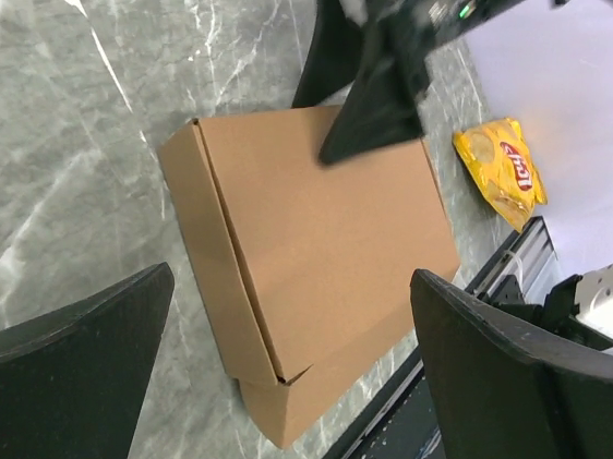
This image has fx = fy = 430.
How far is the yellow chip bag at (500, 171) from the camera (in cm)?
64.5
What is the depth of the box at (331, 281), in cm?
34.1
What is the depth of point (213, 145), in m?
0.28
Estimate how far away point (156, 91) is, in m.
0.33
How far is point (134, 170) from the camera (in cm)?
30.8
